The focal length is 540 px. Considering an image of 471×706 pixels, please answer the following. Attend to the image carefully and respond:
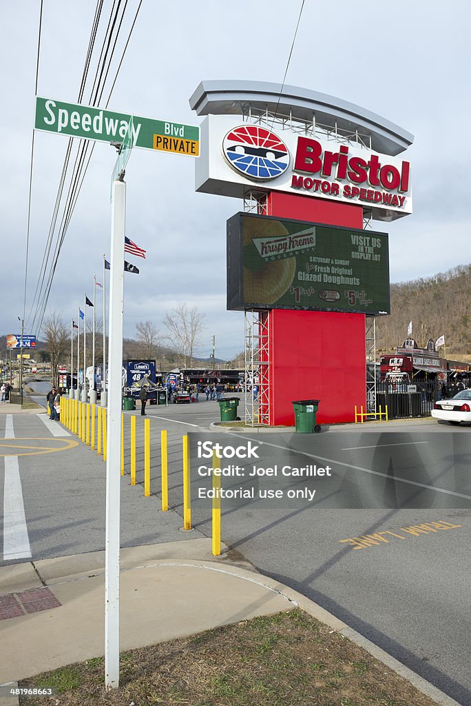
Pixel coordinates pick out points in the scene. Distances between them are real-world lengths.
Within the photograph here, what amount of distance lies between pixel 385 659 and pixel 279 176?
65.0 ft

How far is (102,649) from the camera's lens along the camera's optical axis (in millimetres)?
3648

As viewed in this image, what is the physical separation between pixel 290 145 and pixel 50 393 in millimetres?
17245

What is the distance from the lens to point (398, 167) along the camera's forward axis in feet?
80.1

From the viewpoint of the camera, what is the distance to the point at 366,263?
22484mm

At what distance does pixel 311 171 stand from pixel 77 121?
19.6 meters

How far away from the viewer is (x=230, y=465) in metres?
12.1

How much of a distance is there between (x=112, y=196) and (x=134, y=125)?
1.84ft

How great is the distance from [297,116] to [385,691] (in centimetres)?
2385

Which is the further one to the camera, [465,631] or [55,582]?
[55,582]

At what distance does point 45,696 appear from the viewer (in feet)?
10.2

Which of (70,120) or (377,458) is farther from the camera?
(377,458)

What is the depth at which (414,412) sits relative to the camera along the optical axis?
25703 millimetres

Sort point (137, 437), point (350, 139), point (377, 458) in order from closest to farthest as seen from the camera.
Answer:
point (377, 458), point (137, 437), point (350, 139)

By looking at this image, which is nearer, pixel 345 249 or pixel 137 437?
pixel 137 437

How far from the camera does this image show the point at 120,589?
4.75 metres

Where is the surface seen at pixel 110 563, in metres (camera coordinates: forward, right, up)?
(3.33, -0.78, -1.30)

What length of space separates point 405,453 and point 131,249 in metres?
13.4

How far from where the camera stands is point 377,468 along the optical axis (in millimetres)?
11383

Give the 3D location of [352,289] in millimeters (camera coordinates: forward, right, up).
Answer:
(22109, 4828, 2591)

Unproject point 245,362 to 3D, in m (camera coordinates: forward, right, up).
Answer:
(21.03, 0.39, -0.39)

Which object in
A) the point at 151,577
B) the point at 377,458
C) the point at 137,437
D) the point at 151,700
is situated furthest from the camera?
the point at 137,437

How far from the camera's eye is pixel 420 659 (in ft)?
12.4
